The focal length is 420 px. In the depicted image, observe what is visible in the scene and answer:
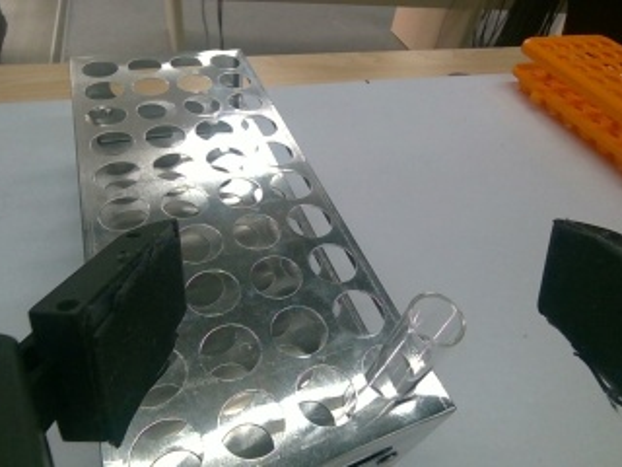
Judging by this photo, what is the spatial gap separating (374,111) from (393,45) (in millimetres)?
1920

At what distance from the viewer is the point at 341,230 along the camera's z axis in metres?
0.178

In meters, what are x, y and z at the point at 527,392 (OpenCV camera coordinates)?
(0.114, 0.084, 0.219)

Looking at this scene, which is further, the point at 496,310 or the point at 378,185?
the point at 378,185

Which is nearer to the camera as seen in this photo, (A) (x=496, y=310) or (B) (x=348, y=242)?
(B) (x=348, y=242)

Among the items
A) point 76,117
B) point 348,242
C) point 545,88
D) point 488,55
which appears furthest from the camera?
point 488,55

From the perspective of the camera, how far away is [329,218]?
0.182 m

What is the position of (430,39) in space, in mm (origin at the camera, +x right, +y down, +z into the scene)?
(535, -865, 1869)

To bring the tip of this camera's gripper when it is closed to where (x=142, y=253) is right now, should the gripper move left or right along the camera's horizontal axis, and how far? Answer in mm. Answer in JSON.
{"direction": "left", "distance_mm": 42}

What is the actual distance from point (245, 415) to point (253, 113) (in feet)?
0.517

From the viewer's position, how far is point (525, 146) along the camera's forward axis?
0.379 meters

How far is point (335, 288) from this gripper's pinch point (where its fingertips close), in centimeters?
4.6

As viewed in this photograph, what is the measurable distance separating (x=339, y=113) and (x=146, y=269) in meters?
0.323

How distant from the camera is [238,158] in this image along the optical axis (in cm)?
19.9

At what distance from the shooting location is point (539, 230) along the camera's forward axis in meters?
0.305

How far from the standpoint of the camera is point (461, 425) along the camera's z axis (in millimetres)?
203

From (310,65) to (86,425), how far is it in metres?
0.461

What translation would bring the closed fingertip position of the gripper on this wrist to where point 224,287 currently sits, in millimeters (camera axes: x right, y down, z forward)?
(-42, 11, 38)

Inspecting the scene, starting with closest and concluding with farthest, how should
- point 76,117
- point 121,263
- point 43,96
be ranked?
point 121,263, point 76,117, point 43,96

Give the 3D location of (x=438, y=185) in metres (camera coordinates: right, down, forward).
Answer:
(0.099, -0.037, 0.325)

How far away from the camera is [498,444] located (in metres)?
0.199

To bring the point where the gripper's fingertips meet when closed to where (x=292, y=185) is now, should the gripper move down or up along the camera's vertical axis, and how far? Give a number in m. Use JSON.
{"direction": "up", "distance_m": 0.029}

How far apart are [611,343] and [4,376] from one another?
100mm

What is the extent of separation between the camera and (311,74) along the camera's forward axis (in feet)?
1.495

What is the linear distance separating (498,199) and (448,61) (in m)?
0.279

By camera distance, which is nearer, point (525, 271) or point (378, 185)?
point (525, 271)

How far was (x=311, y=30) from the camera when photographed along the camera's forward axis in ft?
6.877
